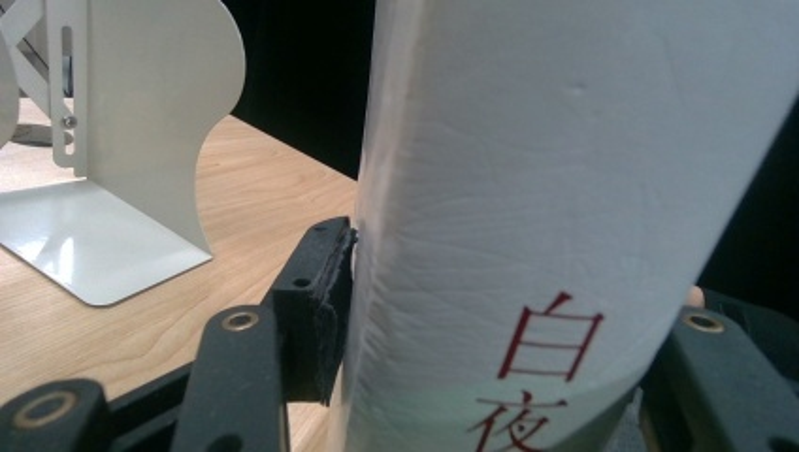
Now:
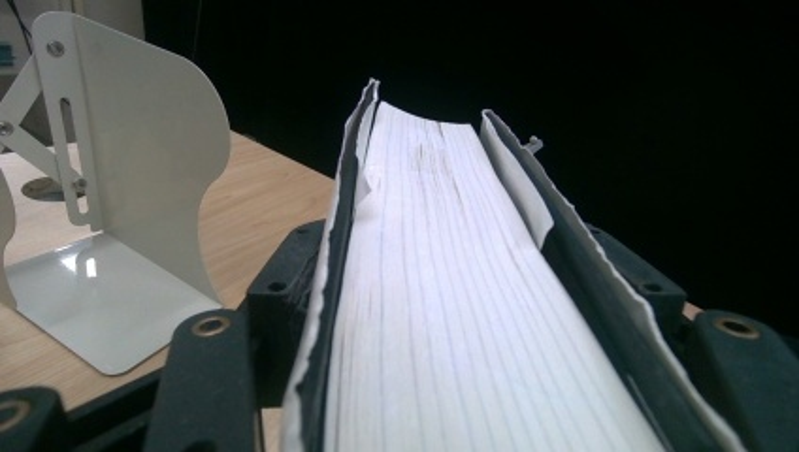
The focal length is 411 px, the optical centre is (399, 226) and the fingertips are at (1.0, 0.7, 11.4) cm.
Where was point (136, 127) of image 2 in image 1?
[141, 62]
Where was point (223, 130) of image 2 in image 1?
[237, 65]
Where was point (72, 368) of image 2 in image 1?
[53, 295]
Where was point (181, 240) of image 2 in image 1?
[175, 185]
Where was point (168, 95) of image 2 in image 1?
[181, 26]
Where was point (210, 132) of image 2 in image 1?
[222, 67]
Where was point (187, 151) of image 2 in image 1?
[194, 88]
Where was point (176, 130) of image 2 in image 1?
[185, 65]
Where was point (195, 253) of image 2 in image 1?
[188, 203]
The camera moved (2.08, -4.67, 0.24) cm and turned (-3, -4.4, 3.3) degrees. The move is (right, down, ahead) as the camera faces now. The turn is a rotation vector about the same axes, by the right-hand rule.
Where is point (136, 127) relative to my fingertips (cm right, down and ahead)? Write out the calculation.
Match in image 1: (141, 62)
Lens distortion: small
Without the rotation = (141, 62) rotated by (3, 4.4, -3.3) degrees = (169, 59)
Shift in y = 59 - 127 = -68 px
Pixels from centre = 59 - 226 = -167 px
Depth = (focal length * move down - pixels from centre * move ahead) / shift = (411 * (-4.67) - (-167) * 0.24) / (-68) = (-1919.37 - (-40.08)) / (-68) = -1879.29 / (-68) = 27.6 cm
Right of the camera ≈ -17.9 cm
Down from the camera ≈ -6.8 cm
From the fingertips = (right, down, depth) - fingertips = (-17.9, -6.8, 27.6) - (1.0, 0.7, 11.4) = (-18.9, -7.5, 16.2) cm
Between the fingers? no
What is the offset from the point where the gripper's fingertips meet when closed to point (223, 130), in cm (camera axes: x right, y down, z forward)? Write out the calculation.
Match in image 1: (237, 65)
Lens distortion: small
Without the rotation = (237, 65) rotated by (3, 4.4, -3.3) degrees = (260, 53)
Shift in y = 53 - 130 = -77 px
Pixels from centre = 53 - 226 = -173 px
Depth = (focal length * move down - pixels from centre * move ahead) / shift = (411 * (-4.67) - (-173) * 0.24) / (-77) = (-1919.37 - (-41.52)) / (-77) = -1877.85 / (-77) = 24.4 cm
Right of the camera ≈ -10.6 cm
Down from the camera ≈ -5.7 cm
From the fingertips = (right, down, depth) - fingertips = (-10.6, -5.7, 24.4) - (1.0, 0.7, 11.4) = (-11.6, -6.4, 13.0) cm
Between the fingers? no
